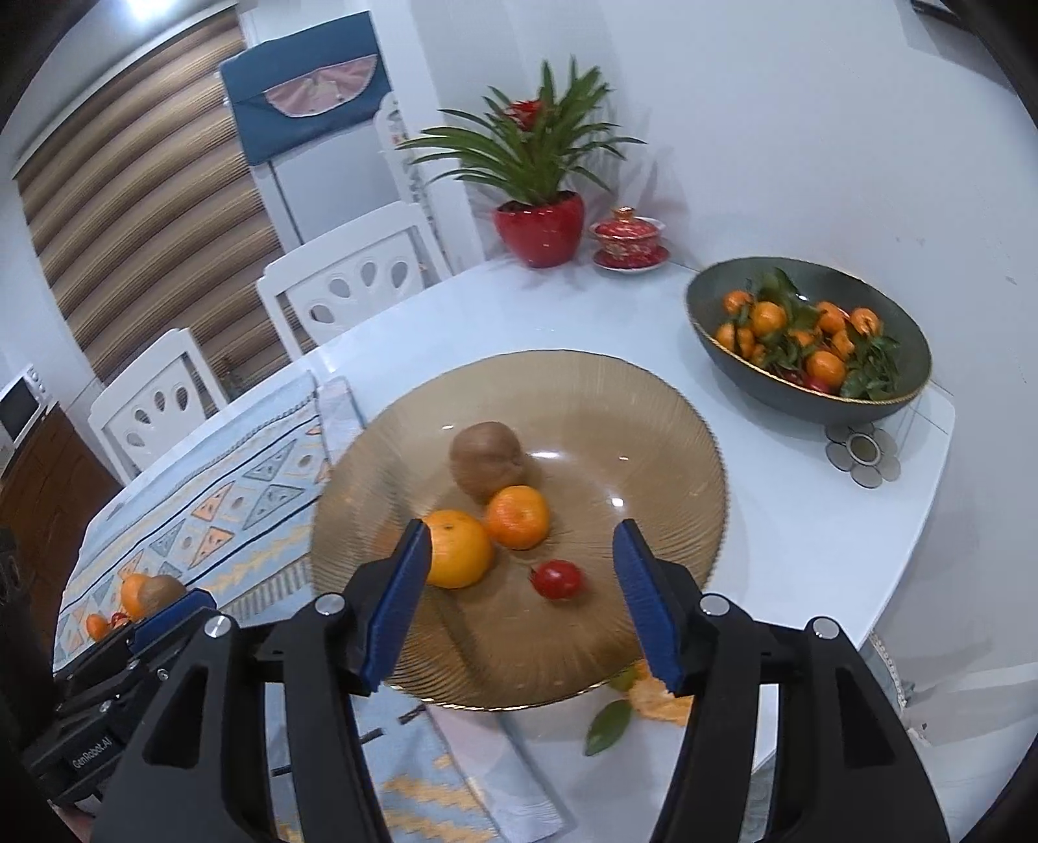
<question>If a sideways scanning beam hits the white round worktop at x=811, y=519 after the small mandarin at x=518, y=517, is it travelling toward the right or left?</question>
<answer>right</answer>
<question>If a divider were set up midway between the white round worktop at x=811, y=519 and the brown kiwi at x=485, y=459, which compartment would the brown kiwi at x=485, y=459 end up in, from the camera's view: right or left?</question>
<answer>left</answer>
